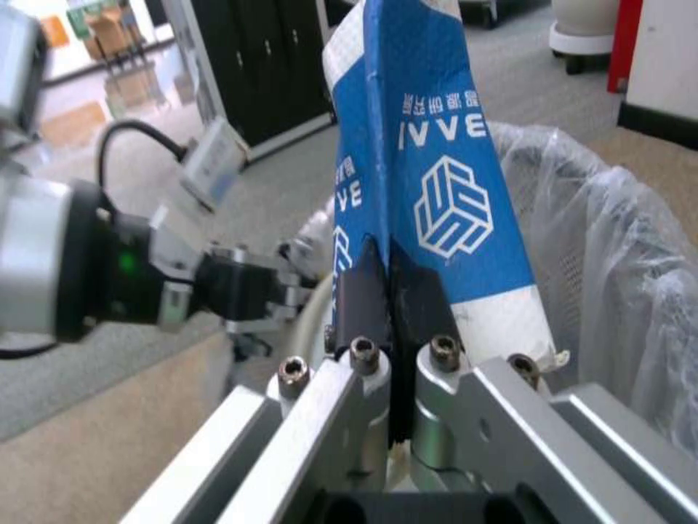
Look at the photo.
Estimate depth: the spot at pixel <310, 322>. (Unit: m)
0.216 m
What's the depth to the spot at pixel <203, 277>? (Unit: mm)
184 mm
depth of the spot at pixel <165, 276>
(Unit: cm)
17.7 cm
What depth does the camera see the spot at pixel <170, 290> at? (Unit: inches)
7.0 in
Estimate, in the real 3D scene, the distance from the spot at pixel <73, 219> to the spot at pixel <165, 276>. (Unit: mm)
42 mm
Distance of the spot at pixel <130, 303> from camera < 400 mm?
yes
